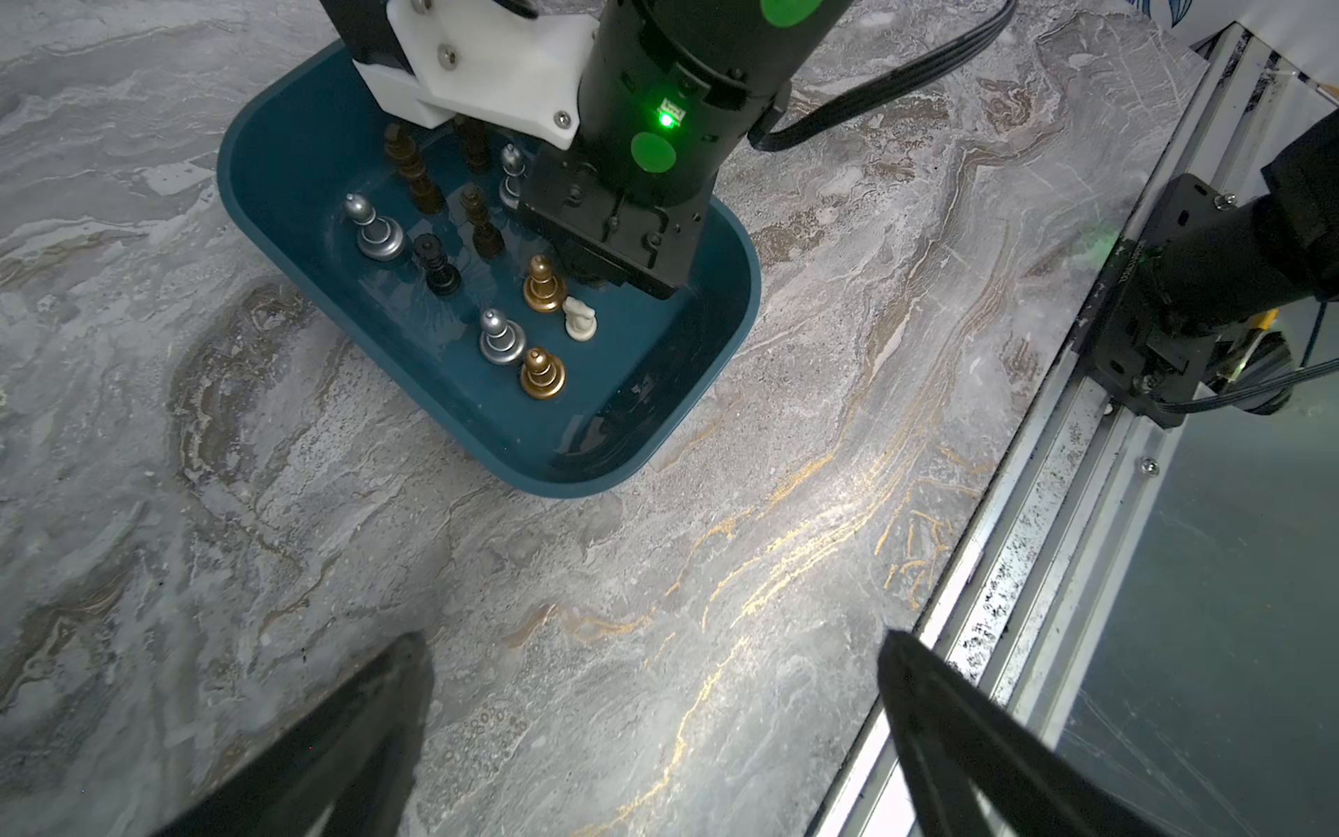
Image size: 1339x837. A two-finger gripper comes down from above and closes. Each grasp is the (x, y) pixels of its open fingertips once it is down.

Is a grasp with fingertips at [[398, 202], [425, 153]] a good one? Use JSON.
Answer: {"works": true}

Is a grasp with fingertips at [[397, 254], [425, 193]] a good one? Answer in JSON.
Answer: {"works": false, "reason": "finger_hits_object"}

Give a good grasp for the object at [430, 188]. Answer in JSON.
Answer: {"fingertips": [[386, 194], [449, 168]]}

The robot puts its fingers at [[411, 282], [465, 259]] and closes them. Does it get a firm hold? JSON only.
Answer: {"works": true}

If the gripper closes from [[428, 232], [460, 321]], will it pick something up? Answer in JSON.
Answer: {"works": true}

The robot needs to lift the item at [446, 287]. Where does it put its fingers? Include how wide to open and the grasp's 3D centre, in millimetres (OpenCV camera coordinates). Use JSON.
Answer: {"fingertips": [[404, 255], [479, 296]], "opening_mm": 48, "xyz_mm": [-122, -63, 262]}

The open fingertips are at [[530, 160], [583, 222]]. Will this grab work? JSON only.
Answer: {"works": false, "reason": "misses"}

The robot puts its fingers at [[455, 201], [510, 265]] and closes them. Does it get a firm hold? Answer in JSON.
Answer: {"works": true}

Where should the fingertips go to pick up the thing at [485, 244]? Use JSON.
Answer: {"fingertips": [[455, 245], [515, 225]]}

